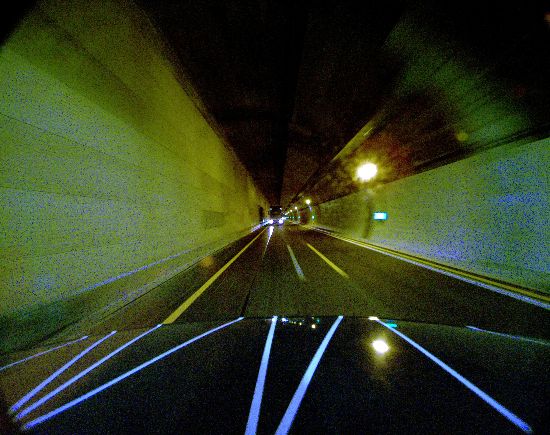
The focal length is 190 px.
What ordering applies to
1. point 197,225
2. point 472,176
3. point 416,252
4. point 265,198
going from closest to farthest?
point 472,176 < point 416,252 < point 197,225 < point 265,198

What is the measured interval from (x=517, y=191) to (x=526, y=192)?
0.45 ft

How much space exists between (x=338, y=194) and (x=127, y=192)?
14822 mm

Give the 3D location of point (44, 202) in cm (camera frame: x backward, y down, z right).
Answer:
(-311, -28, -374)

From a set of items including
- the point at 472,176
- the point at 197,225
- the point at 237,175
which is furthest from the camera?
the point at 237,175

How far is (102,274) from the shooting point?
4.06m

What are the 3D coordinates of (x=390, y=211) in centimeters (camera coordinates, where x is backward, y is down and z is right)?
(-963, -40, 572)

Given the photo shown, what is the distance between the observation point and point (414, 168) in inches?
288

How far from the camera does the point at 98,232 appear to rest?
402 centimetres

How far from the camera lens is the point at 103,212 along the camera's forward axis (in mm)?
4173

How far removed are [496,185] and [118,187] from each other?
9.53 m

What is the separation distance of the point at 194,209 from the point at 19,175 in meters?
5.94

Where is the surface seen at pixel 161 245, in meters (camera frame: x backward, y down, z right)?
(-6.16, 0.84, -3.65)

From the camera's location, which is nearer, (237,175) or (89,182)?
(89,182)

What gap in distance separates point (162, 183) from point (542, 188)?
1007 centimetres

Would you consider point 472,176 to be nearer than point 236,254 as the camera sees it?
Yes

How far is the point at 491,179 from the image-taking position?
16.7 ft

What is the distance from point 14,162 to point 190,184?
5666 mm

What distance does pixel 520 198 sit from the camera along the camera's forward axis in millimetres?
4747

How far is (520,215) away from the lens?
476 cm

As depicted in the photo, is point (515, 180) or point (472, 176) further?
point (472, 176)

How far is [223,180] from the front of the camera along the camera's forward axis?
1402 cm

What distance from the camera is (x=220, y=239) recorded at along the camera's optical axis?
12.5 metres
